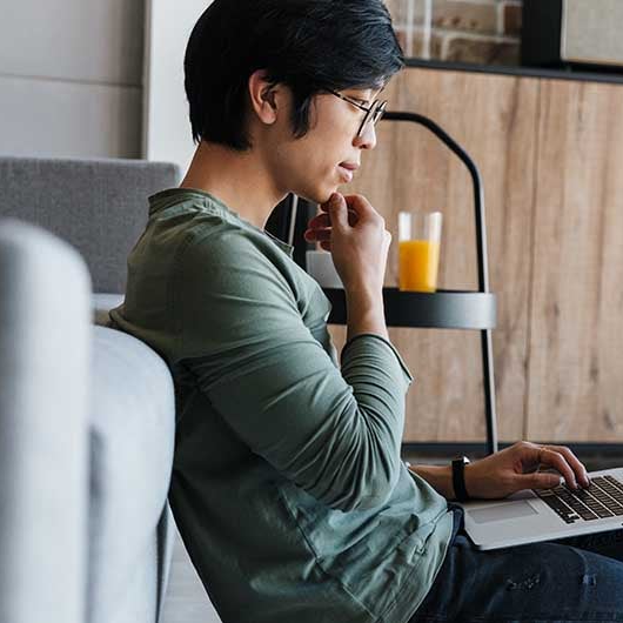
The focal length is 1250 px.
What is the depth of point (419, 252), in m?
2.119
